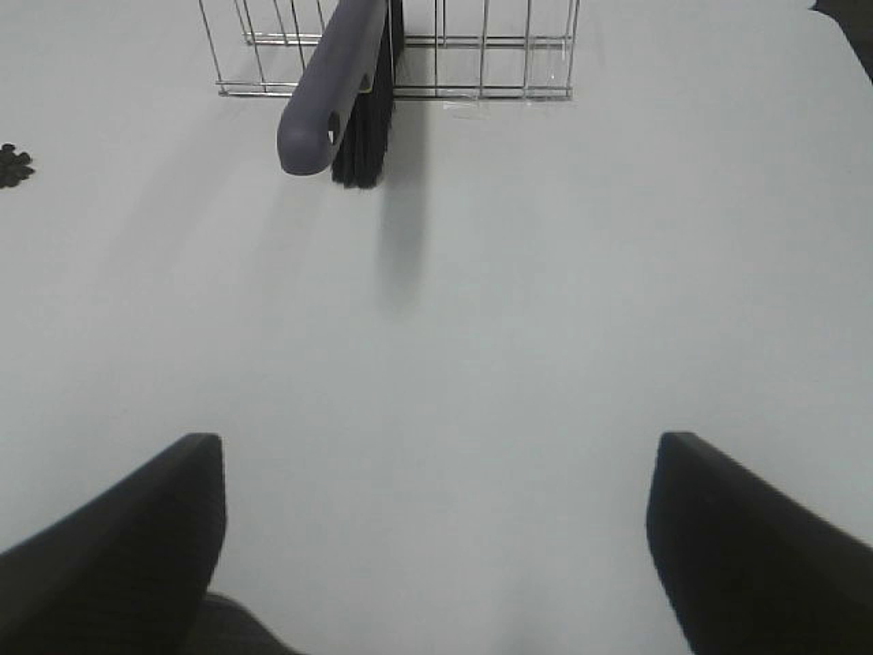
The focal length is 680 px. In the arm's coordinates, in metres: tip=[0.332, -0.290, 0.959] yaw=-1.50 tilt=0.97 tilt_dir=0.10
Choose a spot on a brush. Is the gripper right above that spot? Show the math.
Brush: pixel (334, 82)
Spot straight below the gripper: below the picture
Error right in the picture: about -0.053 m
Error up in the picture: about 0.265 m
Picture right, in the arm's axes = (cos(yaw), sin(yaw)) = (cos(-1.50), sin(-1.50)) = (0.071, -0.997)
Picture up, in the arm's axes = (-sin(yaw), cos(yaw)) = (0.997, 0.071)
Move = error right * picture right + error up * picture up = -0.053 * (0.071, -0.997) + 0.265 * (0.997, 0.071) = (0.260, 0.072) m
New position = tip + move = (0.332, -0.290) + (0.260, 0.072) = (0.592, -0.218) m
Distance to move = sqrt(0.260^2 + 0.072^2) = 0.270 m
Lined up (within 0.02 m)? 0.270 >= 0.02, so no
